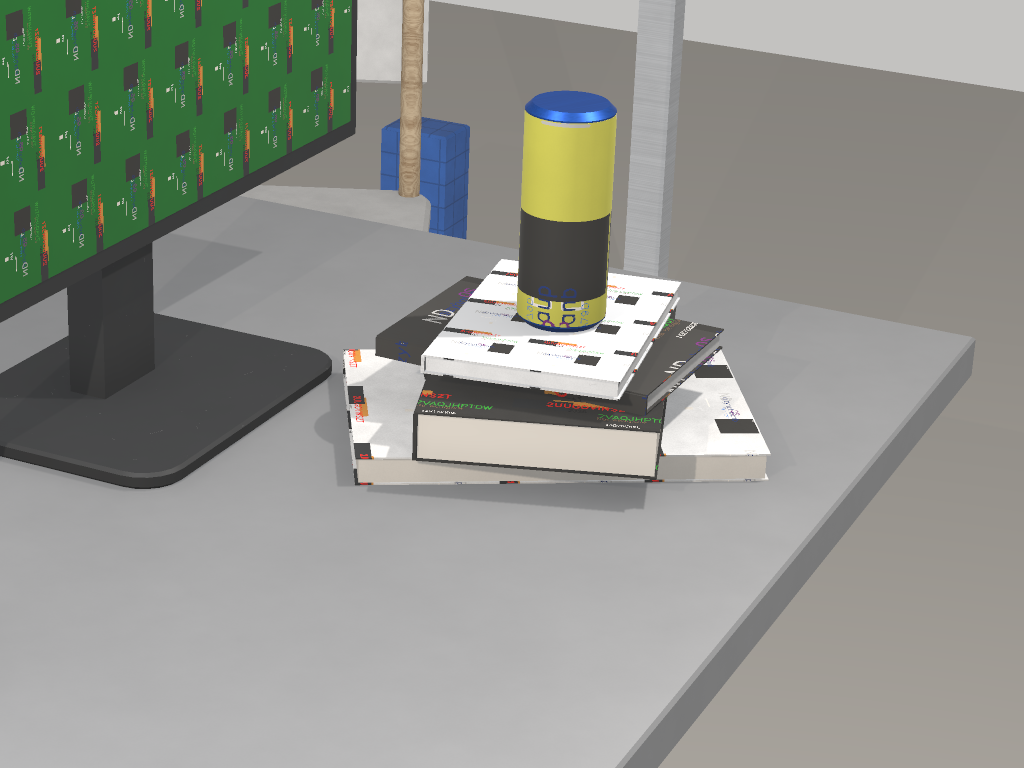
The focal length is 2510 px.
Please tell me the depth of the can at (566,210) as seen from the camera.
4.7 ft
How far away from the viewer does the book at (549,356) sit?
4.7 ft
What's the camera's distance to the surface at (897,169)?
16.5 ft
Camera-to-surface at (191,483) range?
4.7 ft
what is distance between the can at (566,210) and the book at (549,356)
0.3 ft
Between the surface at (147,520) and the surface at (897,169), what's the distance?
12.5 ft
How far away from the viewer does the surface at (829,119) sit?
17.5 ft
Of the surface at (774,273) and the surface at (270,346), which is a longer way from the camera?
the surface at (774,273)
